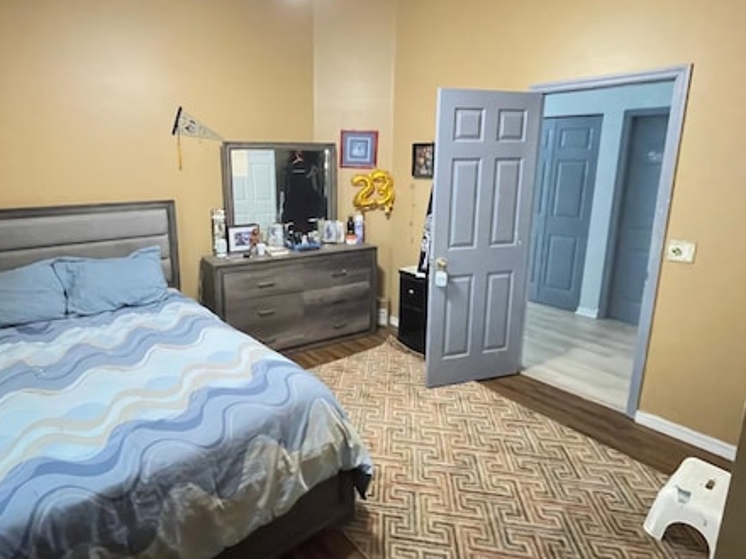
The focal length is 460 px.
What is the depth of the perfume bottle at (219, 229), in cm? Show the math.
Edge pixels: (217, 208), (221, 257)
Actual size ≈ 38.9 cm
Apparent size = √((221 - 217)² + (257 - 208)²) = 49 px
Distance from the camera = focal length · actual size / apparent size = 460 · 38.9 / 49 = 365.2 cm
